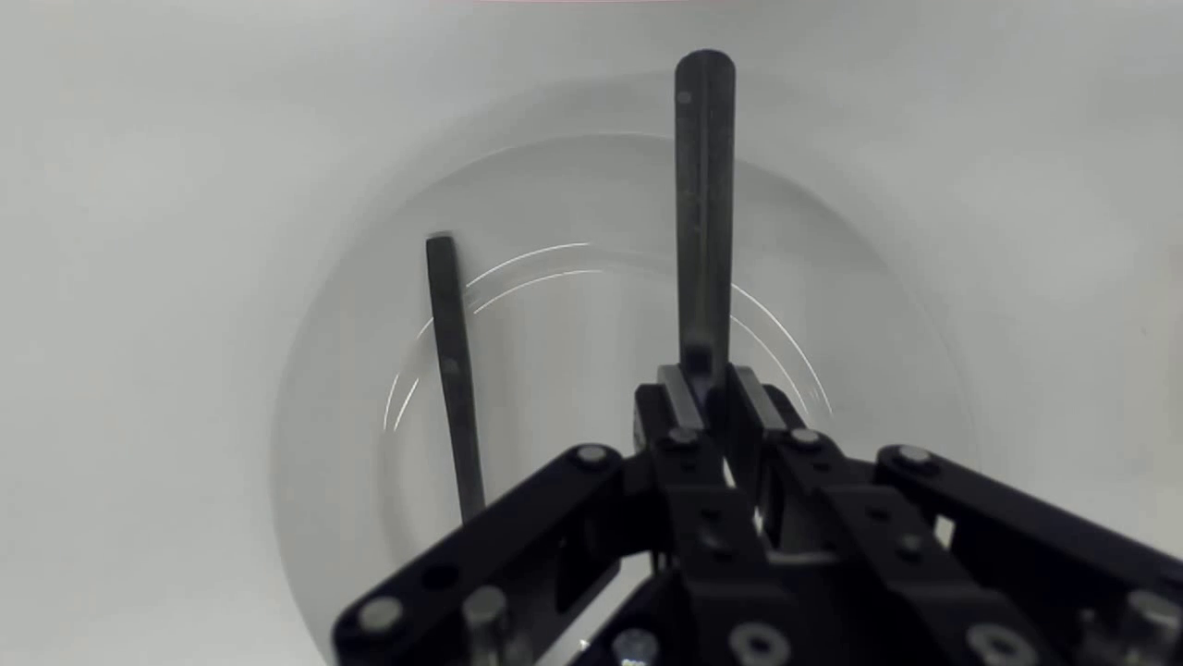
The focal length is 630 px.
the silver fork overall length (inches): 3.3
width (the silver fork) (inches): 0.6
the silver fork depth (inches): 6.4
